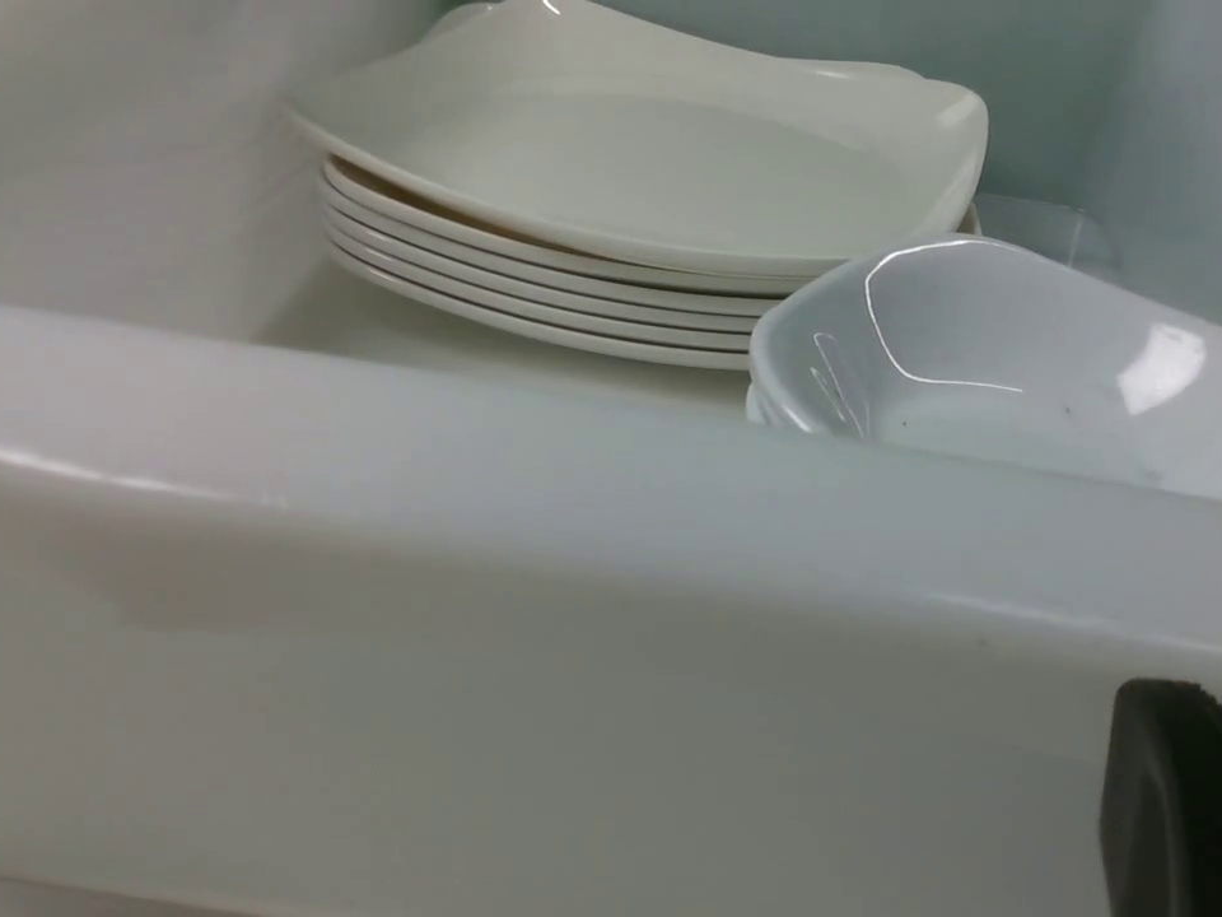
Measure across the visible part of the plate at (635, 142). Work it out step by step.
Physical span ~ 23.8 cm
Edge pixels: (350, 72), (963, 213)
Apparent span = sqrt((963 - 350)**2 + (213 - 72)**2) = 629 px
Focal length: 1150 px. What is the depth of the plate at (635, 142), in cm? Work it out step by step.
Distance from the camera = focal length * physical span / apparent span = 1150 * 23.8 / 629 = 43.5 cm
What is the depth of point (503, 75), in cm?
50.2
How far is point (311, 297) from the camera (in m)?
0.413
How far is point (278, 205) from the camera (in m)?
0.405
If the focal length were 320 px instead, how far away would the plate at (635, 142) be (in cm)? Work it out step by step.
Distance from the camera = focal length * physical span / apparent span = 320 * 23.8 / 629 = 12.1 cm
